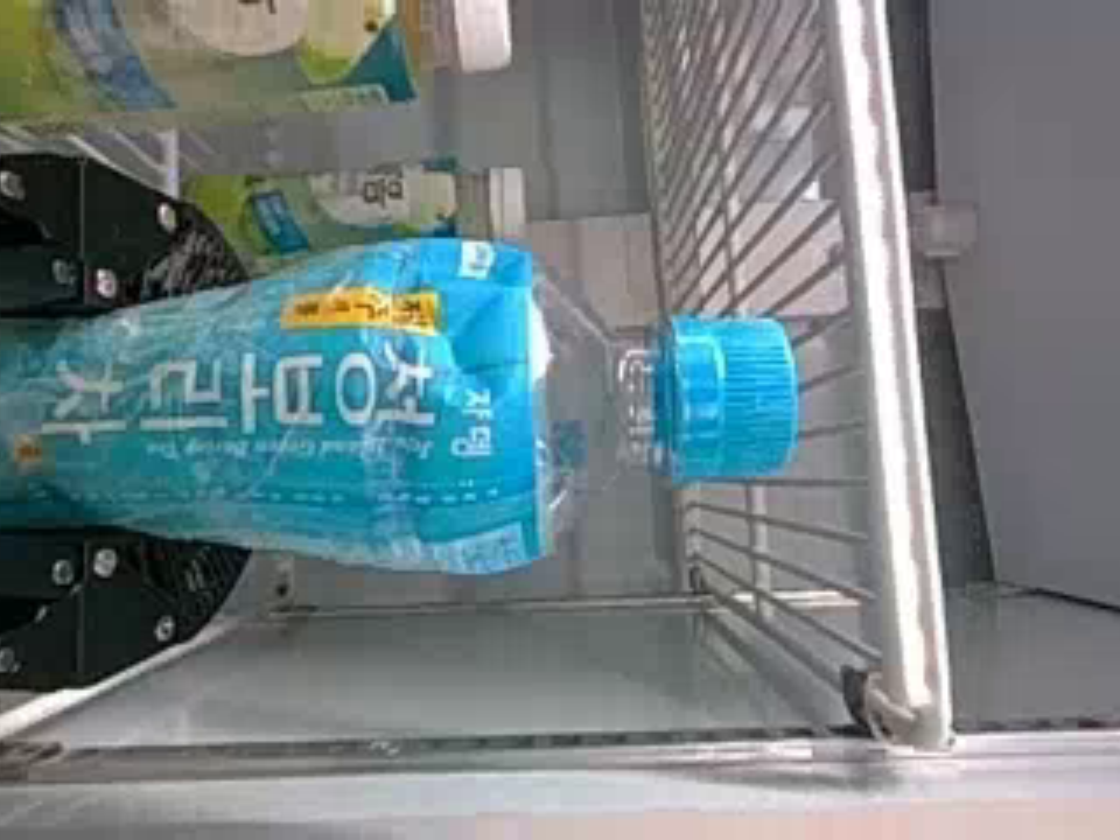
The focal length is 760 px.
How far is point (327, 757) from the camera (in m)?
0.235
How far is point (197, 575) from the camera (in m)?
0.155
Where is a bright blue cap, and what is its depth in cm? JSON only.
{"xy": [722, 376], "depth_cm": 13.4}
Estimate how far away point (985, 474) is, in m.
0.498
